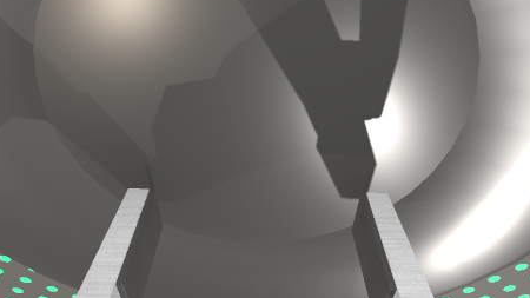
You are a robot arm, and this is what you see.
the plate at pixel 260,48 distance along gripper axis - 0.7 centimeters.
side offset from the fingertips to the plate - Right 0.1 centimeters.
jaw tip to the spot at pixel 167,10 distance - 7.7 centimeters.
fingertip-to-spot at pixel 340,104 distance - 5.0 centimeters.
